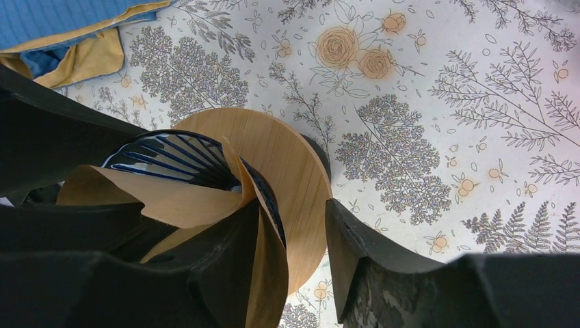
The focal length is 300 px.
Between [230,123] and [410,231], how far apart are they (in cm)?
21.3

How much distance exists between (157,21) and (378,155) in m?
0.280

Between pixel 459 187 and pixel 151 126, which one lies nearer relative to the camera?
pixel 459 187

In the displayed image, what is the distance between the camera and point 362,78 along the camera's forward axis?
0.282 metres

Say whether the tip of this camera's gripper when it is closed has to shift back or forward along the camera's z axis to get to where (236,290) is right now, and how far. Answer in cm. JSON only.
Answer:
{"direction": "back", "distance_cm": 5.5}

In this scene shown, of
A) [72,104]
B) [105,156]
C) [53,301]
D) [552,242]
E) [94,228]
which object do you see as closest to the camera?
[53,301]

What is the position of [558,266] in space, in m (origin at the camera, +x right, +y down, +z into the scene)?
(0.029, 0.011, 0.032)

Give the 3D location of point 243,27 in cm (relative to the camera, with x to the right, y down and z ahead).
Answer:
(-5.0, -14.4, 30.3)

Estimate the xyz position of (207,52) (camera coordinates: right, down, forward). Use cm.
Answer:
(-9.1, -12.3, 31.6)

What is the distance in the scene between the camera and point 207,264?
0.068 metres

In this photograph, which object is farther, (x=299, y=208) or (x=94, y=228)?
(x=299, y=208)

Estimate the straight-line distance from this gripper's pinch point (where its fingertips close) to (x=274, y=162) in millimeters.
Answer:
26

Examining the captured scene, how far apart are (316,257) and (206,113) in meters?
0.102

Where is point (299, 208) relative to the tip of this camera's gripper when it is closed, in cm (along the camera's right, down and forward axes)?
(0.4, 0.4, 1.1)

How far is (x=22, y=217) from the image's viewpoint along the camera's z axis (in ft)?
0.222

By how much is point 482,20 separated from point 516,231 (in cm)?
19.1

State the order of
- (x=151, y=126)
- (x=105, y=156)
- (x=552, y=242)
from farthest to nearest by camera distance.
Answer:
(x=151, y=126) → (x=552, y=242) → (x=105, y=156)

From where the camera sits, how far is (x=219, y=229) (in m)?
0.098

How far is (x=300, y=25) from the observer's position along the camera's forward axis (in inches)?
11.40

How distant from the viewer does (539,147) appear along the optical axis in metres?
0.255

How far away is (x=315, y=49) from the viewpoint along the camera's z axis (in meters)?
0.289

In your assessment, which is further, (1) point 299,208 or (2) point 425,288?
(1) point 299,208

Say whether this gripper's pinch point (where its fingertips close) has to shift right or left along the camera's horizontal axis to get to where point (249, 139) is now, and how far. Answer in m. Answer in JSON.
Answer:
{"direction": "left", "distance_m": 0.023}

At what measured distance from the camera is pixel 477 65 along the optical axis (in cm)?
25.8

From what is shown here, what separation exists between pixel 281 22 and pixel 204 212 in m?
0.249

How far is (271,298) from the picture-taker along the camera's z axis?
0.120 m

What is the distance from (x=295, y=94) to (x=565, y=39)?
23.1cm
